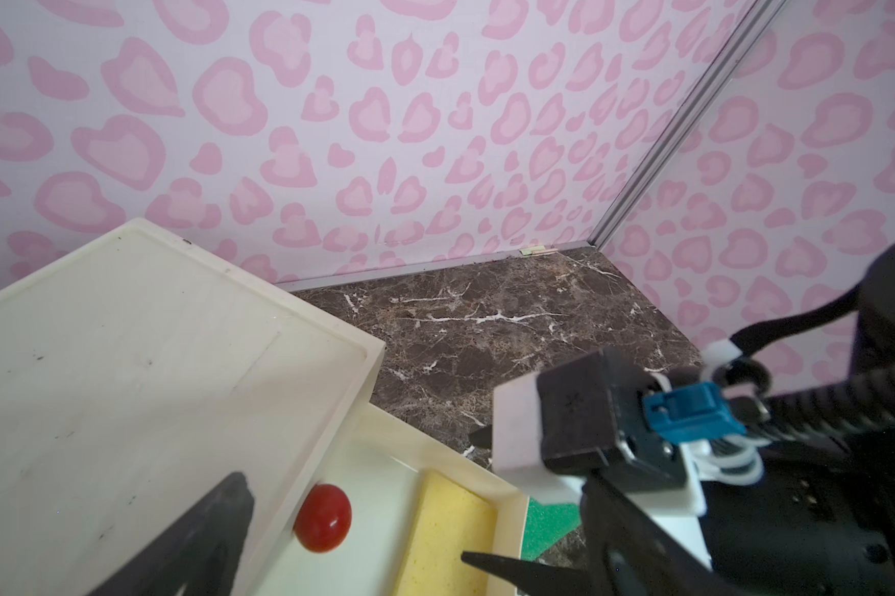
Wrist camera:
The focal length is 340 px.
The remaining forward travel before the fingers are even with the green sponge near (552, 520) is 16.6 centimetres.
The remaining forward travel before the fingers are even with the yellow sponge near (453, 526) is 11.2 centimetres.
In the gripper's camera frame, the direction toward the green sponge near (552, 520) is down.
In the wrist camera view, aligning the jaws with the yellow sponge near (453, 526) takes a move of 3.3 centimetres right and 20.1 centimetres down.
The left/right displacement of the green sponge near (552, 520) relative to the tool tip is 15.0 centimetres right.
